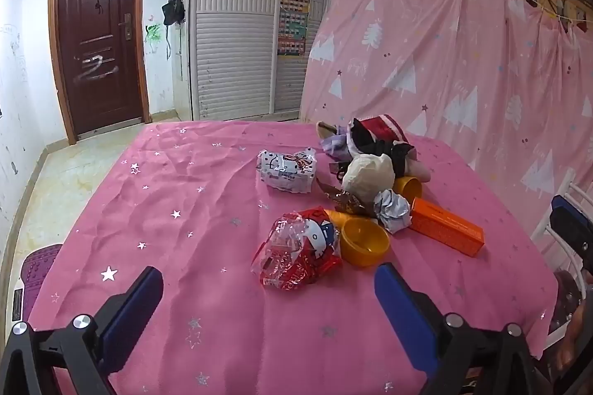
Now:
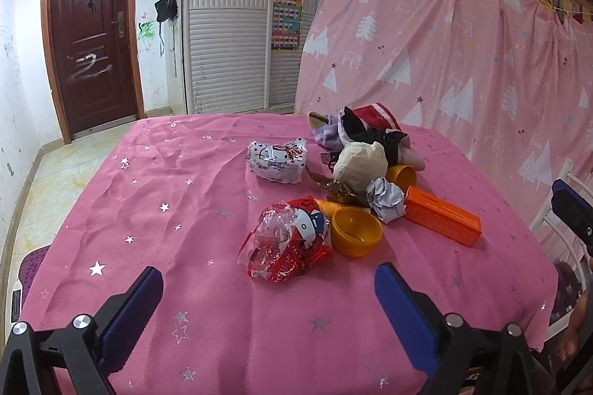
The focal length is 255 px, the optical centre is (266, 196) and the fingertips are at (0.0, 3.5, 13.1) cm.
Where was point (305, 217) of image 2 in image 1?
[316, 228]
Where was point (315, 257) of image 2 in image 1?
[325, 267]
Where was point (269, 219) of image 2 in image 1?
[282, 229]
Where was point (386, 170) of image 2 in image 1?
[393, 182]
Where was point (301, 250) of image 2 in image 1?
[311, 259]
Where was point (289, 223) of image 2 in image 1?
[300, 233]
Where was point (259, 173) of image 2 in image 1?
[269, 183]
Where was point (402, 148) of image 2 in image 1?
[409, 160]
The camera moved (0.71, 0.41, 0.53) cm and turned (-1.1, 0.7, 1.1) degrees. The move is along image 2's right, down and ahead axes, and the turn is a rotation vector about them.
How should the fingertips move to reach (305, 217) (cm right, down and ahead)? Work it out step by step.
Match in image 1: (316, 228)
Lens distortion: small
Corrected for the turn = (316, 228) rotated by (1.1, -0.7, -1.1) degrees = (313, 222)
Shift in x = 313 - 305 = 8 px, too small to triangulate
Depth by eye ≈ 17.6 cm
Right of the camera = (x - centre x) × depth / focal length = (305 - 266) × 17.6 / 255 = 2.7 cm
Down from the camera = (y - centre y) × depth / focal length = (217 - 196) × 17.6 / 255 = 1.4 cm
From the fingertips = (right, down, depth) - fingertips = (2.7, 1.4, 17.6) - (0.0, 3.5, 13.1) = (2.7, -2.1, 4.5) cm
Between the fingers? no
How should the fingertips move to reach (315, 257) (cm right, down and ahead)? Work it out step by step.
Match in image 1: (325, 267)
Lens distortion: small
Corrected for the turn = (325, 267) rotated by (1.1, -0.7, -1.1) degrees = (323, 260)
Shift in x = 323 - 315 = 8 px, too small to triangulate
Depth by eye ≈ 16.9 cm
Right of the camera ≈ 3.3 cm
Down from the camera ≈ 4.2 cm
From the fingertips = (right, down, depth) - fingertips = (3.3, 4.2, 16.9) - (0.0, 3.5, 13.1) = (3.3, 0.7, 3.8) cm
Between the fingers? no
